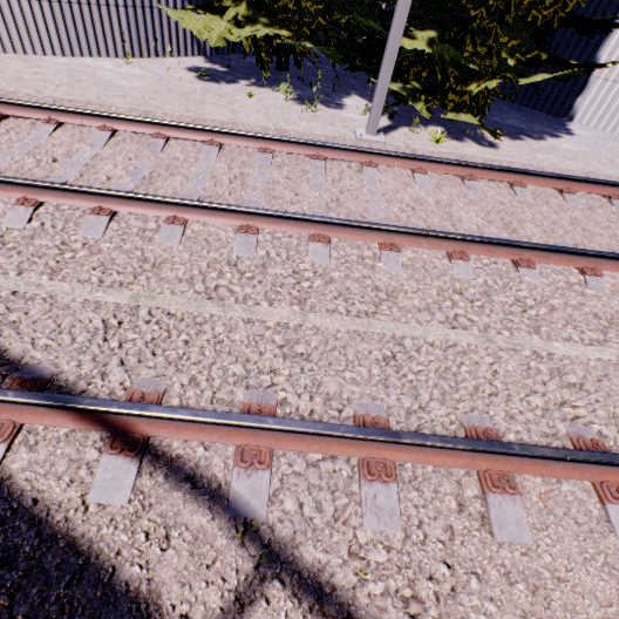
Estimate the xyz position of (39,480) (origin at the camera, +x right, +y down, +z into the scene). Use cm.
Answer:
(-154, 97, 208)

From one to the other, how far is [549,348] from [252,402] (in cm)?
294

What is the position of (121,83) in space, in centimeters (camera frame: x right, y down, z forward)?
(-379, -454, 725)

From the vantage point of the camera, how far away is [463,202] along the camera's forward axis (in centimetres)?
533

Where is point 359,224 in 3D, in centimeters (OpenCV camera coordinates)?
(53, -93, 408)

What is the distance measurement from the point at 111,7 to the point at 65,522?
1009 centimetres

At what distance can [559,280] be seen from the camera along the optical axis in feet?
14.1

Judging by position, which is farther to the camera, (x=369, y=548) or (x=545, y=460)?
(x=545, y=460)

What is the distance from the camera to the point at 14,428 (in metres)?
2.20

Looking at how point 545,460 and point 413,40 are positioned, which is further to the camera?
point 413,40

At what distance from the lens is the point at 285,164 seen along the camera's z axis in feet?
17.7

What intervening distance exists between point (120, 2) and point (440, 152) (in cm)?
757

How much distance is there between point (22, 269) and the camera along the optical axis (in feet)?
11.0

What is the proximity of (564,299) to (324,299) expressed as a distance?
2601 millimetres

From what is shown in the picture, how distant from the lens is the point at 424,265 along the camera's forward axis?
13.6 feet

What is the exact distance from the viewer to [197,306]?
341 centimetres

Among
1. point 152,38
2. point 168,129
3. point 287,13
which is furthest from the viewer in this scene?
point 152,38

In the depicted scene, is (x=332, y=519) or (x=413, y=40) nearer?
(x=332, y=519)

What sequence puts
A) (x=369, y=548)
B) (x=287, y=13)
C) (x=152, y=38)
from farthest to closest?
(x=152, y=38), (x=287, y=13), (x=369, y=548)

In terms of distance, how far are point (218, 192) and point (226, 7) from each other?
20.5 ft

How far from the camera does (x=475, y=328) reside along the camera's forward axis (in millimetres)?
3697

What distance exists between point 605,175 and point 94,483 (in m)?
9.14

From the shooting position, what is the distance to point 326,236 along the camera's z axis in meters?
4.09
